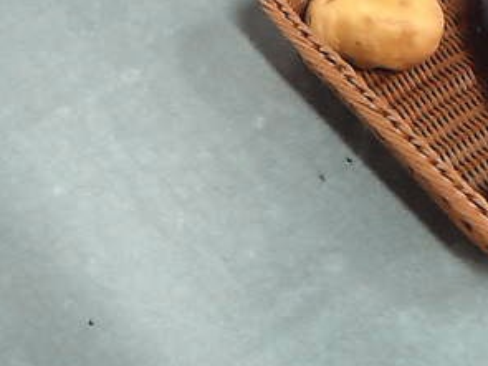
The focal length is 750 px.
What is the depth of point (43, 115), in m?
0.563
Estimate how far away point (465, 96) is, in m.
0.532
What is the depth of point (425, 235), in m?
0.501
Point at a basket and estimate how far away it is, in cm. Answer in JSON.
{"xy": [396, 121], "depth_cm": 47.1}
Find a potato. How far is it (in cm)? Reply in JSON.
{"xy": [376, 17], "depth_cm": 50.9}
